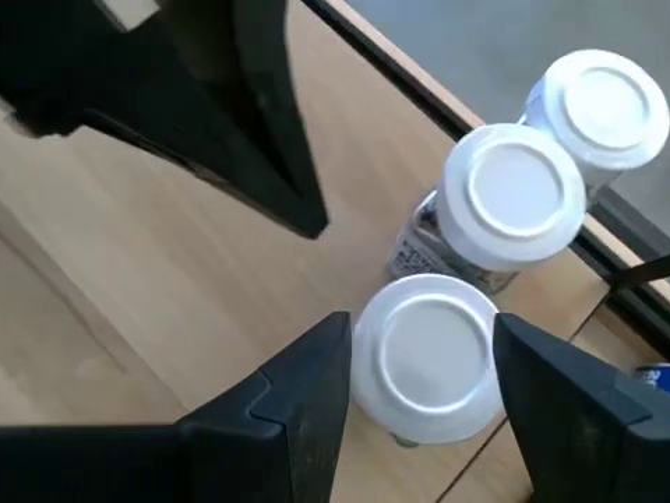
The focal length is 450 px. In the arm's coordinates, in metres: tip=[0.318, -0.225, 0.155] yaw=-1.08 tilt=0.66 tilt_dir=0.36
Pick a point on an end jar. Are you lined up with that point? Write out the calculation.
End jar: pixel (426, 354)
Spot straight below the gripper: (415, 337)
Gap right in the picture ≈ 0.003 m
Gap up in the picture ≈ -0.004 m
Picture right, in the arm's axes = (cos(yaw), sin(yaw)) = (cos(-1.08), sin(-1.08)) = (0.471, -0.882)
Picture up, in the arm's axes = (-sin(yaw), cos(yaw)) = (0.882, 0.471)
Move = gap right * picture right + gap up * picture up = 0.003 * (0.471, -0.882) + (-0.004) * (0.882, 0.471) = (-0.002, -0.005) m
Target = tip + move = (0.318, -0.225) + (-0.002, -0.005) = (0.316, -0.230) m
Length of the move = sqrt((-0.002)^2 + (-0.005)^2) = 0.005 m
Lined up (within 0.02 m)? 0.005 < 0.02, so yes
